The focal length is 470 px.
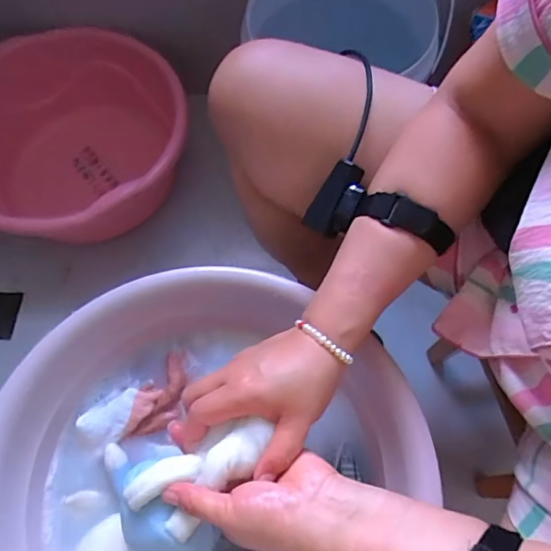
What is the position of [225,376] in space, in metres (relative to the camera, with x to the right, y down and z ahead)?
(-0.041, 0.081, 0.377)

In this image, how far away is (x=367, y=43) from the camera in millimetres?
1040

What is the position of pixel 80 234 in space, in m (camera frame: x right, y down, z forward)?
(-0.370, -0.078, 0.886)

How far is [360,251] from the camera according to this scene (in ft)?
1.25

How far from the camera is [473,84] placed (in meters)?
0.35

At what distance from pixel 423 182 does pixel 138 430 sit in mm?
370

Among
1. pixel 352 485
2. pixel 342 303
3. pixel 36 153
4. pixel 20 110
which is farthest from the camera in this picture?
pixel 36 153

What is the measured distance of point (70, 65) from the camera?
1.01 meters

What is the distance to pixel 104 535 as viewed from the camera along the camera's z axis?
1.451 feet

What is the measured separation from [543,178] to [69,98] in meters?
1.08

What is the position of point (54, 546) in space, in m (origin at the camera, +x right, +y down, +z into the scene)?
(-0.214, 0.263, 0.451)

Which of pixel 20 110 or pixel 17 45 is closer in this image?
pixel 17 45

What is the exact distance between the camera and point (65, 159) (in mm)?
1221

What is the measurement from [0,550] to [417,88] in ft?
1.91

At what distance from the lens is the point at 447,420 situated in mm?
901

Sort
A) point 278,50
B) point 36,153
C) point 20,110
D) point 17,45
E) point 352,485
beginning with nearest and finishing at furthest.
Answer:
point 352,485 → point 278,50 → point 17,45 → point 20,110 → point 36,153

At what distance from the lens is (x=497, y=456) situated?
76.8 cm

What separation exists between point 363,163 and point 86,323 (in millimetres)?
318

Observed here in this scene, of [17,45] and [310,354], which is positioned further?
[17,45]

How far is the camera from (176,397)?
19.67 inches

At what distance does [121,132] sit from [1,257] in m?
0.45

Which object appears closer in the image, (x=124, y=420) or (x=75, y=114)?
(x=124, y=420)

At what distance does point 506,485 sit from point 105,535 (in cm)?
61.3
